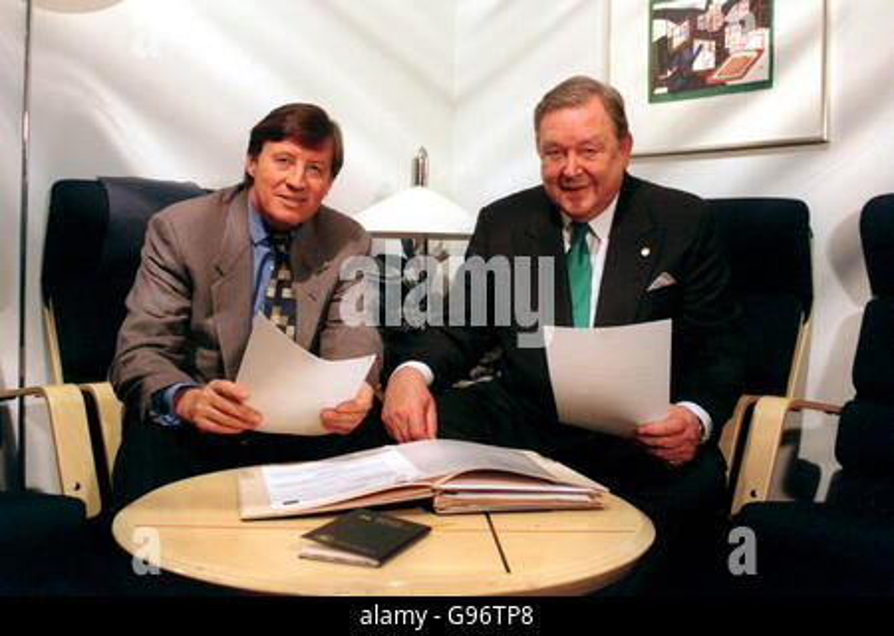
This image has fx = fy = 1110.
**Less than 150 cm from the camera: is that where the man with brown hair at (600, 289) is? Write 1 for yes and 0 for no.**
0

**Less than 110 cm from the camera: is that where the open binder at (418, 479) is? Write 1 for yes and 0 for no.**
0

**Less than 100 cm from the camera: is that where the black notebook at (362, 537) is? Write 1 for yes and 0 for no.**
0

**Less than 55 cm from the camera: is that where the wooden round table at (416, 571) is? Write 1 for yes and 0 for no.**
0

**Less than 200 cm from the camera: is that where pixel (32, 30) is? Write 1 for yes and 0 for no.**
0

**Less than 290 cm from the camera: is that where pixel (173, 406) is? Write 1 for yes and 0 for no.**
1

